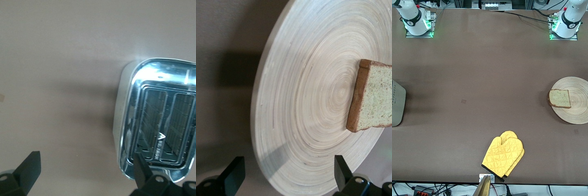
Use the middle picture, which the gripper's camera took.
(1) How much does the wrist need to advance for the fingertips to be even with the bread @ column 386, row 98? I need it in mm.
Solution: About 110 mm.
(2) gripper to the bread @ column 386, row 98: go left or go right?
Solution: The bread @ column 386, row 98? right.
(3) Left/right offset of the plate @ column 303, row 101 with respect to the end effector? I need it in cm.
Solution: It comes to 1.4 cm right.
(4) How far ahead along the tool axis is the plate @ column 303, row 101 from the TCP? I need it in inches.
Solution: Something like 1.0 in.
